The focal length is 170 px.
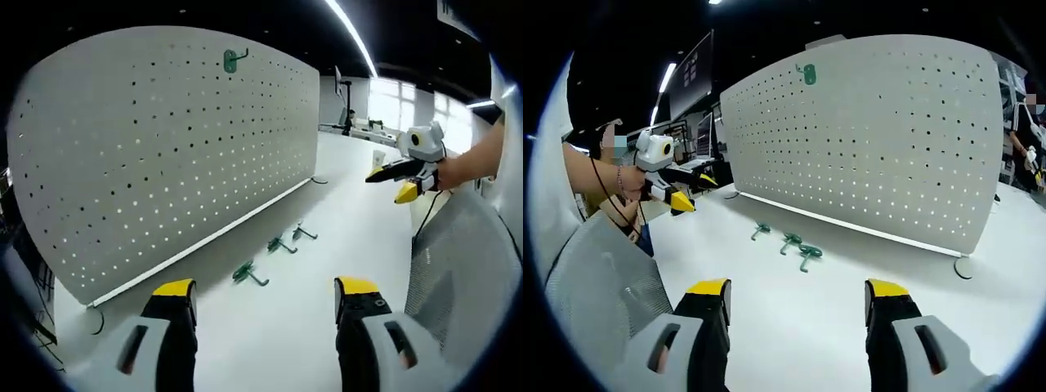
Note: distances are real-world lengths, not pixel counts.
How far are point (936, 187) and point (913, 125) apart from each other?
10.5 centimetres

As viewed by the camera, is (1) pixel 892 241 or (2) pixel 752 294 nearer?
(2) pixel 752 294

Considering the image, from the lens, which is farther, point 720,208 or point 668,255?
point 720,208

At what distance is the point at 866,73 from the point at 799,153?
0.716ft

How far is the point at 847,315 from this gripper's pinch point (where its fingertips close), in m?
0.115

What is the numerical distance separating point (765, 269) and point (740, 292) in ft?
0.196

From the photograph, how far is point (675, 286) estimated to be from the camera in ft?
0.742

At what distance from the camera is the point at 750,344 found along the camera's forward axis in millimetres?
147

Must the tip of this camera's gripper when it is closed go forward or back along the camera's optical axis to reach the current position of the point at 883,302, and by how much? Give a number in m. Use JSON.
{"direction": "back", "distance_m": 0.063}

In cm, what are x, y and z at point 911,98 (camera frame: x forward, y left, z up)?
(18.0, -17.5, 15.4)

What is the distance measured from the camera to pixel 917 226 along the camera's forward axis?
25.0cm

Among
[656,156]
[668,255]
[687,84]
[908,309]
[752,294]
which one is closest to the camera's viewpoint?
[908,309]

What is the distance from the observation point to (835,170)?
324 millimetres

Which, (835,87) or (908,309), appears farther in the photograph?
(835,87)

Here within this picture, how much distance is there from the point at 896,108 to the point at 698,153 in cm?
106.7

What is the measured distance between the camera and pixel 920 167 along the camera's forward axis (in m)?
0.216

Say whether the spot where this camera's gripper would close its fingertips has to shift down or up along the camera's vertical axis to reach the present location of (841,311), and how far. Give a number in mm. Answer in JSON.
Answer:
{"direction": "down", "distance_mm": 86}

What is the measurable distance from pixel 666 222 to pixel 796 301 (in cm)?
50.1

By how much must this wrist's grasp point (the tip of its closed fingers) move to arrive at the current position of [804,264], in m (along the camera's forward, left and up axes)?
(0.144, -0.005, -0.051)

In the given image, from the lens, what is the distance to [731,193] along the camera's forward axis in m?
0.619

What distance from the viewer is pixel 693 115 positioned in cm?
411.0

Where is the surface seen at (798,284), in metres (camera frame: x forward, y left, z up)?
(0.237, -0.005, -0.123)

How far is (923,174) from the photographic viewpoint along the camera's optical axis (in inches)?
8.49

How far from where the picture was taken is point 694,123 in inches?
161.99

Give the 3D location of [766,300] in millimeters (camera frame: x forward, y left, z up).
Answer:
(212, 39, -139)

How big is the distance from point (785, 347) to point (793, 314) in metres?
0.049

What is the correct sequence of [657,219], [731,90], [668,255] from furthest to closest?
[657,219], [731,90], [668,255]
